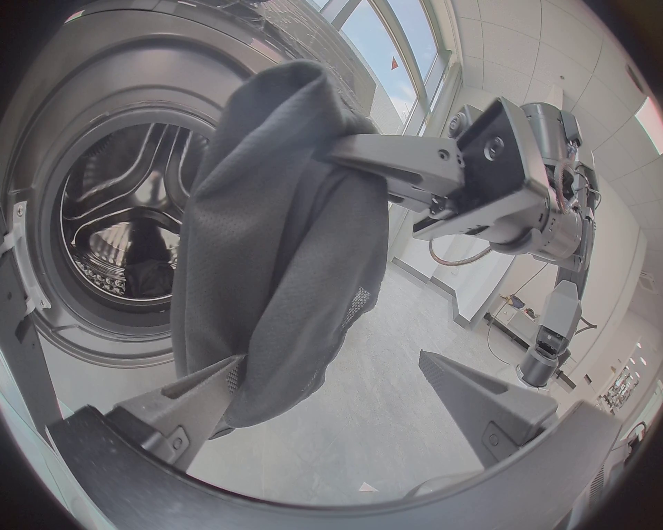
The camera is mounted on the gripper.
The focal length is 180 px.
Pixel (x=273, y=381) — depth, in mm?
79 millimeters

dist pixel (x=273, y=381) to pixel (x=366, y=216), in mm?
96 millimeters

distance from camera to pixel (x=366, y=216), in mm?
85 millimeters

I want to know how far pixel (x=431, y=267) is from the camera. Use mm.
2235 millimeters

